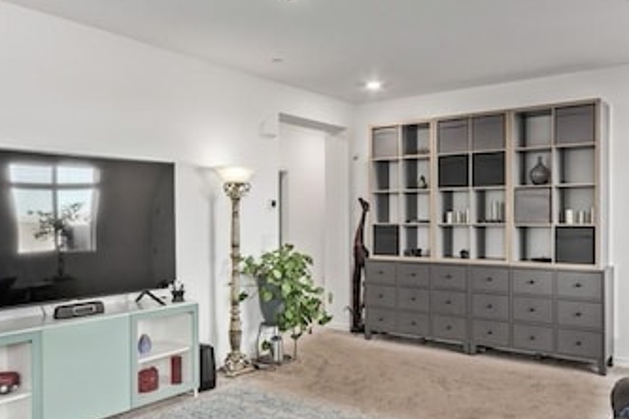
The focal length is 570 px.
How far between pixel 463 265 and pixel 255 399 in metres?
2.46

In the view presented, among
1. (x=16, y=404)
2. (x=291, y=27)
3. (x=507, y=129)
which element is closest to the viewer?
(x=16, y=404)

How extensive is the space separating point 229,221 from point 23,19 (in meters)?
2.19

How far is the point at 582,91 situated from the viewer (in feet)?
17.1

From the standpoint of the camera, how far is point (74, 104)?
3823 mm

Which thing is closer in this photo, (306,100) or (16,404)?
(16,404)

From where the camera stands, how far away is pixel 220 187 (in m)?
4.90

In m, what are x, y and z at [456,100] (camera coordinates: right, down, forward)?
(1.45, -1.11, 5.93)

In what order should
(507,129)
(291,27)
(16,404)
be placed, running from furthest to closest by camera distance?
1. (507,129)
2. (291,27)
3. (16,404)

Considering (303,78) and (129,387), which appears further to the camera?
(303,78)

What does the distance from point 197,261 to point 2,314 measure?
1594mm

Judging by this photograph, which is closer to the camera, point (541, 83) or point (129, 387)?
point (129, 387)

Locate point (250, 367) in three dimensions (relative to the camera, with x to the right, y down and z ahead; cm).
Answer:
(-55, 135, 483)

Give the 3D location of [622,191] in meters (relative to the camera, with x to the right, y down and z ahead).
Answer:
(2.67, -0.15, 5.02)

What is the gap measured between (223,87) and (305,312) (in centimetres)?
207

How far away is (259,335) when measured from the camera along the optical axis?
5.16m

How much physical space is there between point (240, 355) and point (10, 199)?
89.9 inches

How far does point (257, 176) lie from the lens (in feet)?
17.4

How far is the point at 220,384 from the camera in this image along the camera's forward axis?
4403 millimetres

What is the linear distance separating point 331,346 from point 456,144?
236 centimetres

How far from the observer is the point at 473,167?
5.57 metres

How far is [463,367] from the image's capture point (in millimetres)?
4883

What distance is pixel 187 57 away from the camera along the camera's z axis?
4619mm
